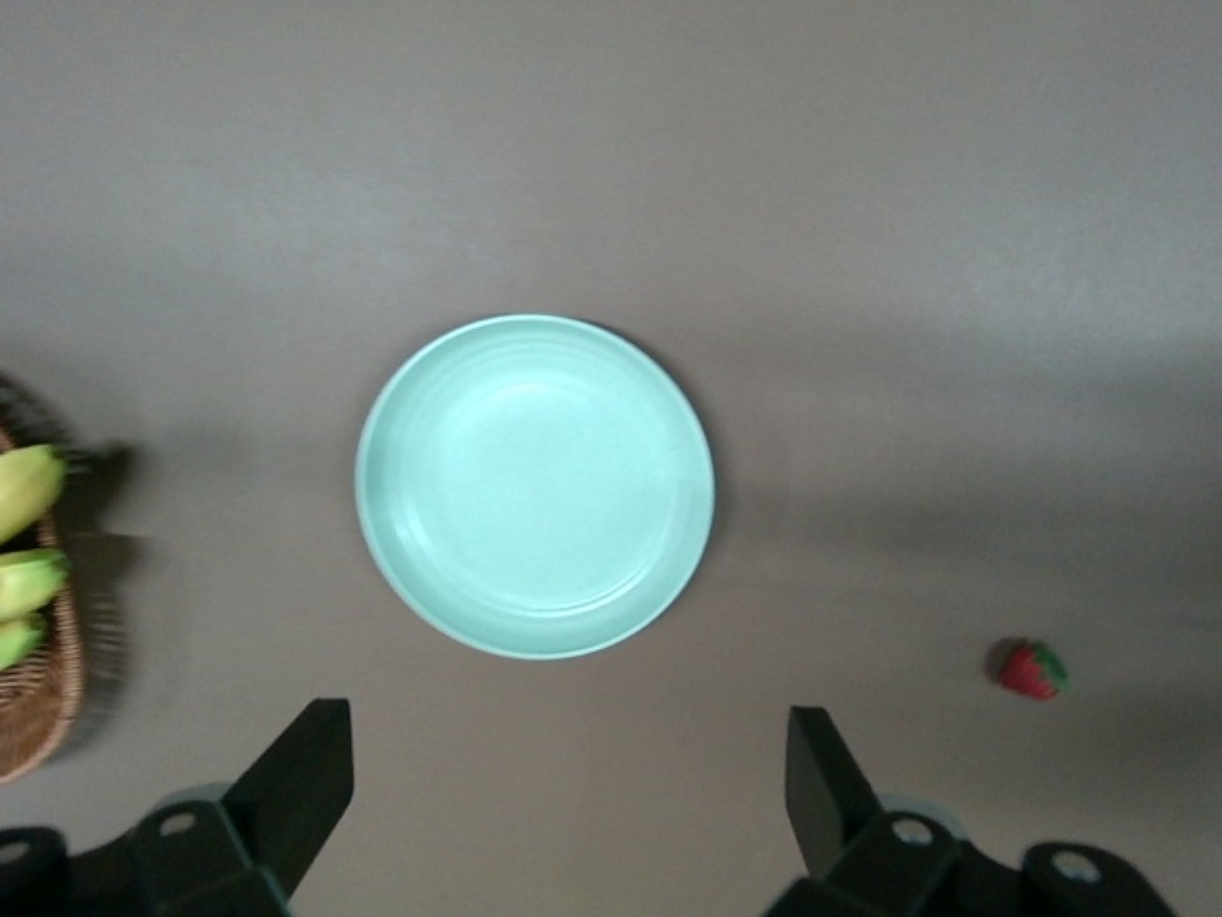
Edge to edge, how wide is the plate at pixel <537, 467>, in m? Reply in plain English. The plate at pixel <537, 467> has a width of 0.199m.
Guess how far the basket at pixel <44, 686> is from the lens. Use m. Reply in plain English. The estimated depth of the basket at pixel <44, 686> from the camera is 0.468m.
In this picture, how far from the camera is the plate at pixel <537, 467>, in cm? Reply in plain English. The plate at pixel <537, 467> lies at roughly 42.7cm from the camera.
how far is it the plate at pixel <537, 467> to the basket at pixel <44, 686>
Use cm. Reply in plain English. The Euclidean distance from the plate at pixel <537, 467> to the basket at pixel <44, 686> measures 35.1cm.
